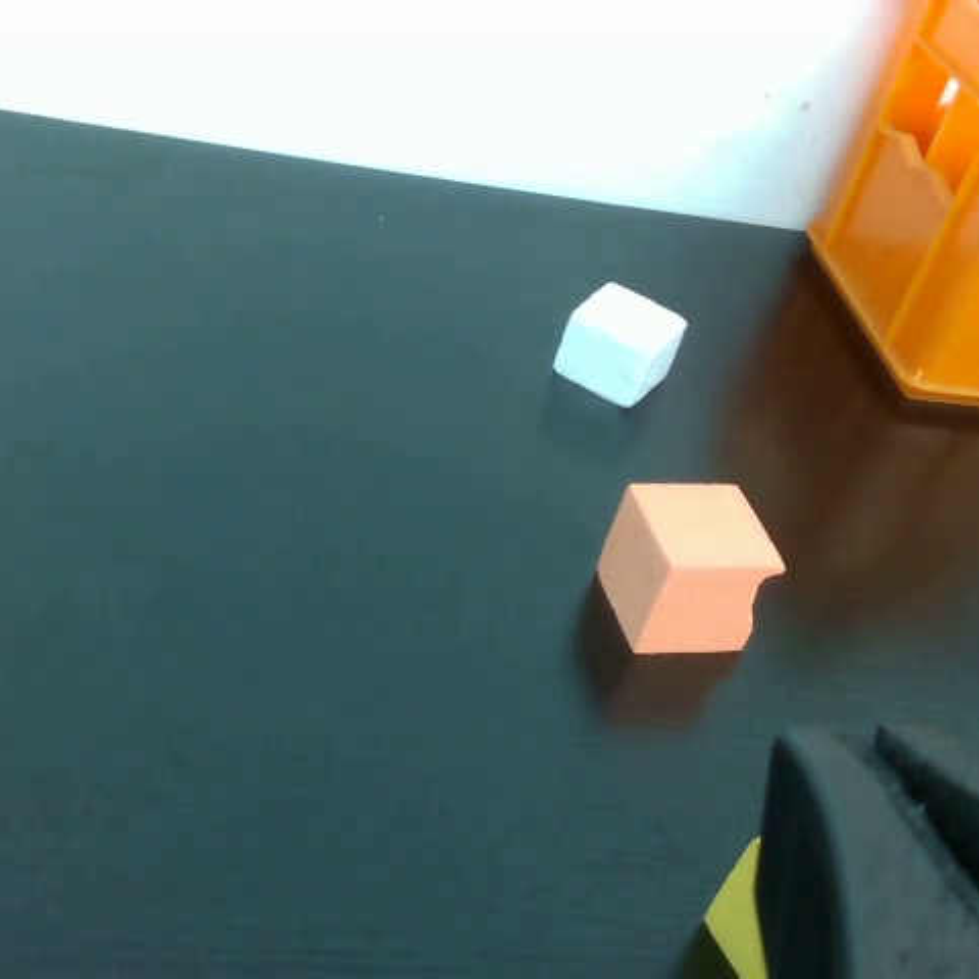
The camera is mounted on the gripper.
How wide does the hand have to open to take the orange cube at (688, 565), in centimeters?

5.9

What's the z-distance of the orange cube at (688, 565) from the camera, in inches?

14.0

